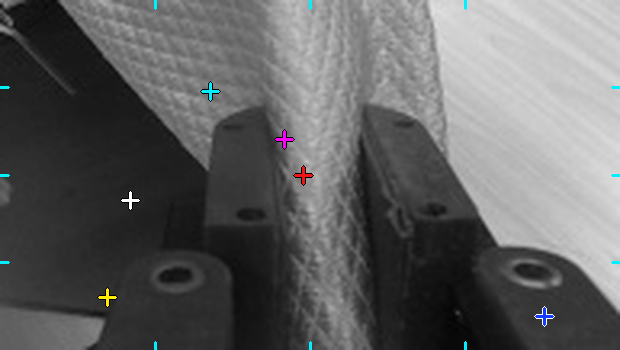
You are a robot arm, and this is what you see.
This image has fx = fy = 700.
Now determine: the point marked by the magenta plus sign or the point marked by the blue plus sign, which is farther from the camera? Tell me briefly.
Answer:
The farther one is the point marked by the magenta plus sign.
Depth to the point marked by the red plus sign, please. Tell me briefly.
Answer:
Roughly 93 mm from the viewpoint.
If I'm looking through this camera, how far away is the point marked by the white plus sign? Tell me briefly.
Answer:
The point marked by the white plus sign sits about 224 mm away.
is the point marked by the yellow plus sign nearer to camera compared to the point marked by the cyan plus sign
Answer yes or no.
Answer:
No.
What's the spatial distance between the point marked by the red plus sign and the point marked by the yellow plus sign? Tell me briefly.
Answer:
About 201 mm.
